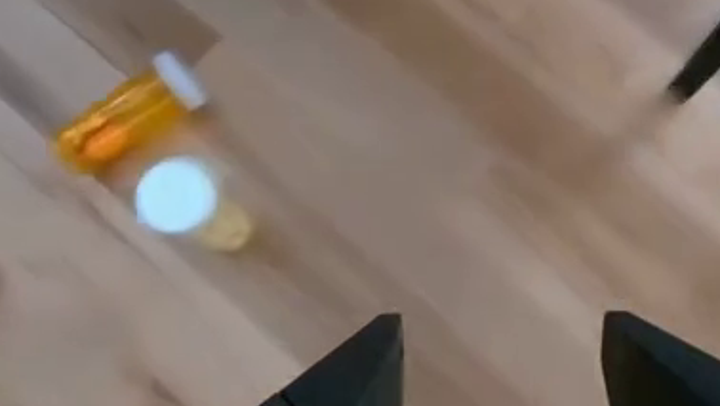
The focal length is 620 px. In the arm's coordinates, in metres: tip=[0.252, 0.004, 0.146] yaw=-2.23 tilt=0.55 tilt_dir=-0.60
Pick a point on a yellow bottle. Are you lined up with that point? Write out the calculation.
Yellow bottle: at (157, 98)
Spot straight below the gripper: (493, 344)
Error right in the image ≈ -0.148 m
Error up in the image ≈ 0.106 m
Image right, in the arm's axes = (cos(yaw), sin(yaw)) = (cos(-2.23), sin(-2.23)) = (-0.612, -0.790)
Image up, in the arm's axes = (-sin(yaw), cos(yaw)) = (0.790, -0.612)
Move = error right × image right + error up × image up = -0.148 × (-0.612, -0.790) + 0.106 × (0.790, -0.612) = (0.174, 0.052) m
New position = tip + move = (0.252, 0.004) + (0.174, 0.052) = (0.426, 0.056) m
Length of the move = √(0.174² + 0.052²) = 0.182 m
Lined up (within 0.02 m)? 0.182 ≥ 0.02, so no
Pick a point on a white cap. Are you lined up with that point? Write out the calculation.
White cap: at (178, 189)
Spot straight below the gripper: (493, 344)
Error right in the image ≈ -0.111 m
Error up in the image ≈ 0.052 m
Image right, in the arm's axes = (cos(yaw), sin(yaw)) = (cos(-2.23), sin(-2.23)) = (-0.612, -0.790)
Image up, in the arm's axes = (-sin(yaw), cos(yaw)) = (0.790, -0.612)
Move = error right × image right + error up × image up = -0.111 × (-0.612, -0.790) + 0.052 × (0.790, -0.612) = (0.109, 0.056) m
New position = tip + move = (0.252, 0.004) + (0.109, 0.056) = (0.361, 0.060) m
Length of the move = √(0.109² + 0.056²) = 0.123 m
Lined up (within 0.02 m)? 0.123 ≥ 0.02, so no
